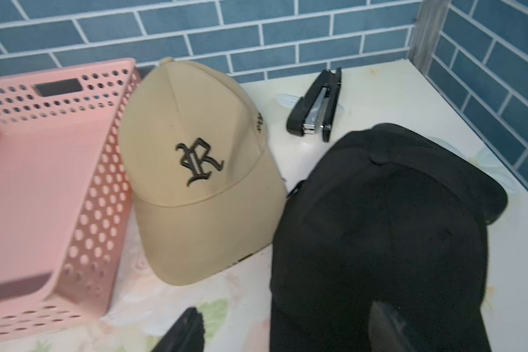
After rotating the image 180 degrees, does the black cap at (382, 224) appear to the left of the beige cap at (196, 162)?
yes
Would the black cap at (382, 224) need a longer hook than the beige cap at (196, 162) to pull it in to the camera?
no
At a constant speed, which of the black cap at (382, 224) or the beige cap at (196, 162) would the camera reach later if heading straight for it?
the beige cap
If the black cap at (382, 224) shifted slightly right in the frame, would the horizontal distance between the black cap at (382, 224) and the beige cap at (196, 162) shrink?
no
